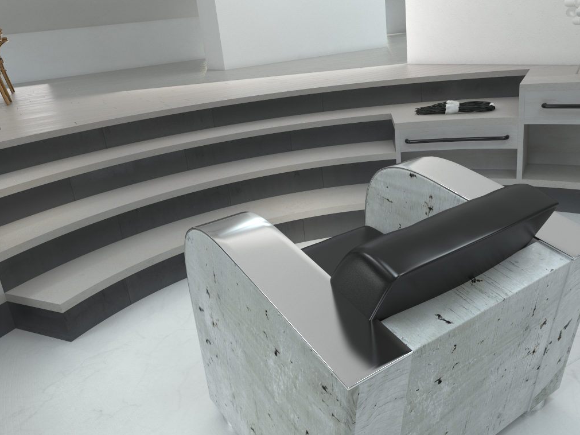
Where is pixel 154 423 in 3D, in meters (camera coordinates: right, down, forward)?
(-0.42, 0.63, 1.59)

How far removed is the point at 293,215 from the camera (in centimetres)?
270

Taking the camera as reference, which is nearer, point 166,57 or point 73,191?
point 73,191

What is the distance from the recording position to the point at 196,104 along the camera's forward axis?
3387mm

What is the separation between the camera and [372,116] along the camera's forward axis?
3255mm

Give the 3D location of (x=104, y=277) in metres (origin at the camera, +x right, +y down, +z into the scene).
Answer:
(-0.80, 0.26, 2.21)

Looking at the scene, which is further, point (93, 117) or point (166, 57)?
point (166, 57)

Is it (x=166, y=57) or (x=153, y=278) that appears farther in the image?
(x=166, y=57)

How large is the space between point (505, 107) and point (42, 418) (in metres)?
2.79

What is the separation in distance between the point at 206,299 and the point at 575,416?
3.49 feet

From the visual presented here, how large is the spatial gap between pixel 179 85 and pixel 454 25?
8.59ft

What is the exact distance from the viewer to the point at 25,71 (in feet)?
32.6

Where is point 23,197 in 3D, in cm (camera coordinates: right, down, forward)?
(-134, -10, 255)

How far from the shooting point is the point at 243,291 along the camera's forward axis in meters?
1.11

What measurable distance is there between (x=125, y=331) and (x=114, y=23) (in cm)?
989

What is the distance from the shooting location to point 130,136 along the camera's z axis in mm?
3233

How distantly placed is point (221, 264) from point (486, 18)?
3302 mm

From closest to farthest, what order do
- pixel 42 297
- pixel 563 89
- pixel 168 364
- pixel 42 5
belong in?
pixel 168 364 < pixel 42 297 < pixel 563 89 < pixel 42 5

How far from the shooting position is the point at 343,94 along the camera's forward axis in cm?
355

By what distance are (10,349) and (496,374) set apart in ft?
6.04

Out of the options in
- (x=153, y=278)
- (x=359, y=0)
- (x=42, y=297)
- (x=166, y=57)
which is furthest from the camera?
(x=166, y=57)

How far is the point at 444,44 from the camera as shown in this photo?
4048mm

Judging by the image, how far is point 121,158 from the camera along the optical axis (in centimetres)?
288
